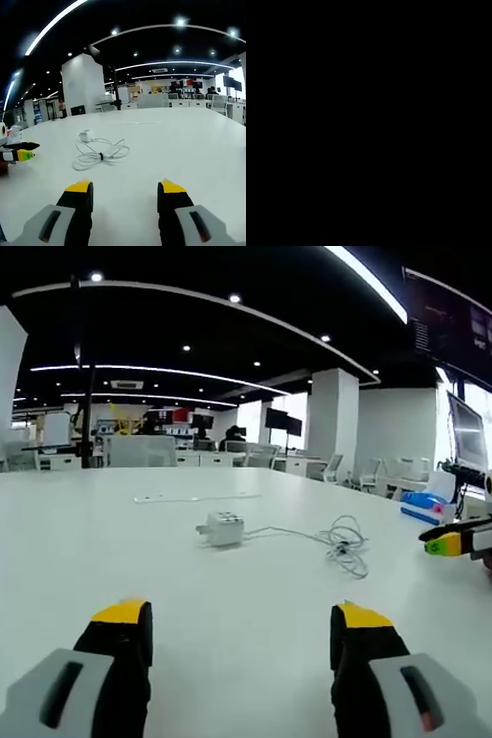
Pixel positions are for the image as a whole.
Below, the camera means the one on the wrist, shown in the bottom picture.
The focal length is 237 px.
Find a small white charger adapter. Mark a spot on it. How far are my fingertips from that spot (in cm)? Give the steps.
Where the fingertips would meet: at (231, 583), depth: about 12.4 cm
Small white charger adapter: at (222, 528), depth: about 27.8 cm
Ahead = object depth - fingertip depth = 27.8 - 12.4 = 15.4 cm
Right of the fingertips: about -1.2 cm
Down from the fingertips: about -0.8 cm
Distance = sqrt(ahead^2 + right^2 + down^2) = sqrt(15.4^2 + (-1.2)^2 + (-0.8)^2) = 15.5 cm
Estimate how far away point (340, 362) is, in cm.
374.3
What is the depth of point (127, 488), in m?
0.57
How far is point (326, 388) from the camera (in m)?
4.07
